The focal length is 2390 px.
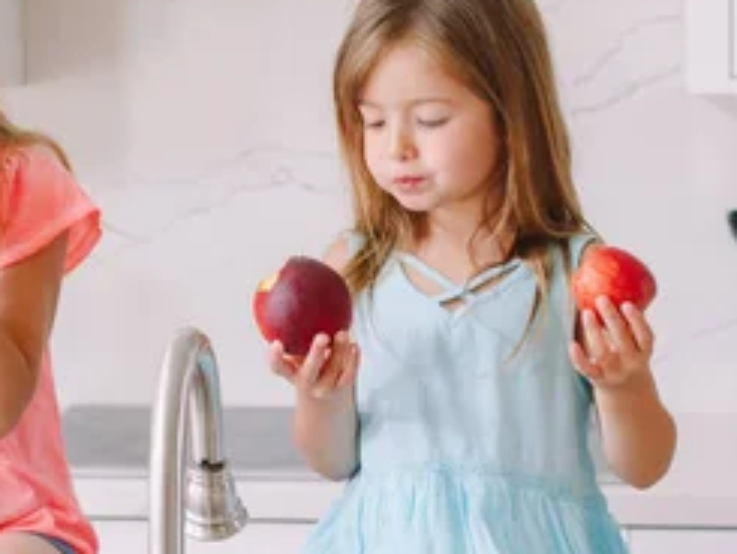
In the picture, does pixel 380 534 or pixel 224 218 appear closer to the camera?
pixel 380 534

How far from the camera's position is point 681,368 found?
11.3 feet

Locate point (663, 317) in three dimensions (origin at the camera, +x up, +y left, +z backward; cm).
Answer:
(-6, -42, -347)

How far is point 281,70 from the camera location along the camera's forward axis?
3.45m

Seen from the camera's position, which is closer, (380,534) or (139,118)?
(380,534)

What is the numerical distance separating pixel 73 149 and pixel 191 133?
0.17 metres

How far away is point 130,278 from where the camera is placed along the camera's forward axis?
3.47 meters

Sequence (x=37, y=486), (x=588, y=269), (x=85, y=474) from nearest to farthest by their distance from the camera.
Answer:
(x=588, y=269) → (x=37, y=486) → (x=85, y=474)

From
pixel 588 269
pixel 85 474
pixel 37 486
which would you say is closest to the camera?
pixel 588 269

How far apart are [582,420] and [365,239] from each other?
24 centimetres

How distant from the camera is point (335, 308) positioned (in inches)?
69.3

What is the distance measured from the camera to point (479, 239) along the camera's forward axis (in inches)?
77.8

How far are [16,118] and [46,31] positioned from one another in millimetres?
135

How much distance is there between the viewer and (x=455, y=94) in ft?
6.22

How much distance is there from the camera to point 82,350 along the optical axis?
3.47 metres

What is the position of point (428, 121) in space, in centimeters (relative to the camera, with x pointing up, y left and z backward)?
(12, -5, -189)

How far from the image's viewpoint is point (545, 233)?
1955mm

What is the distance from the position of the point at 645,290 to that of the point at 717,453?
1431 millimetres

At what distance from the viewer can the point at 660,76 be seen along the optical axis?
11.2ft

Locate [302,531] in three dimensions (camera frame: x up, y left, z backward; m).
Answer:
(-0.31, 0.08, -2.95)

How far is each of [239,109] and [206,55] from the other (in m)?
0.09

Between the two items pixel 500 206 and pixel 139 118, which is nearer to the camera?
pixel 500 206

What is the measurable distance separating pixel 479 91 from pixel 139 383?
165 centimetres
